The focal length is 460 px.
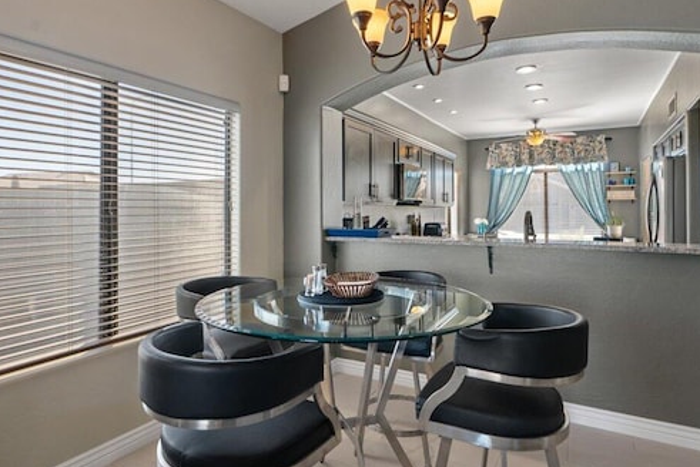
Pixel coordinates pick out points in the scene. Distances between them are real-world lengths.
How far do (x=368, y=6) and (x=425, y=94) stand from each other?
11.1 feet

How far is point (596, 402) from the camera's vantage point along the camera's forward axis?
9.58ft

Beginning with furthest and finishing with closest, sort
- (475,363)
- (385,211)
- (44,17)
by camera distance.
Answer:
(385,211)
(44,17)
(475,363)

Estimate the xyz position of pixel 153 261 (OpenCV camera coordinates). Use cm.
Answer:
(-116, 16, 267)

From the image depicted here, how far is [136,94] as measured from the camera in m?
2.51

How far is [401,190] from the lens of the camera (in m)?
5.29

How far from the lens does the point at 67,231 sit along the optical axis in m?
2.20

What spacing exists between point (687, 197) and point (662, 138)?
1523mm

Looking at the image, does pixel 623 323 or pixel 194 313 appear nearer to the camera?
pixel 194 313

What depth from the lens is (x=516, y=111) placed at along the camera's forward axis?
6.20 metres

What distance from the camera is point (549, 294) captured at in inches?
118

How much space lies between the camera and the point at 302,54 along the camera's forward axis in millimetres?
3553

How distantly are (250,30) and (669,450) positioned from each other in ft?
12.2

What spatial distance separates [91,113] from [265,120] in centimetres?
141

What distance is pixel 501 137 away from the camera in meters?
8.16

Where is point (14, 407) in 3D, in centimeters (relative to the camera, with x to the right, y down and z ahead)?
(-148, 77, 201)

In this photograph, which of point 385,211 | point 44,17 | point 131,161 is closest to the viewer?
point 44,17

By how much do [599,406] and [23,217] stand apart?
331 centimetres

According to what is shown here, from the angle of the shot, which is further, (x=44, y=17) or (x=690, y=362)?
(x=690, y=362)

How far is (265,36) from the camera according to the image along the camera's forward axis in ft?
11.3

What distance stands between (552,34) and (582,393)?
218 centimetres

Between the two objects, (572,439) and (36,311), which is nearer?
(36,311)

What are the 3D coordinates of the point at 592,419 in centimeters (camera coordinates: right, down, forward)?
(146, 112, 292)
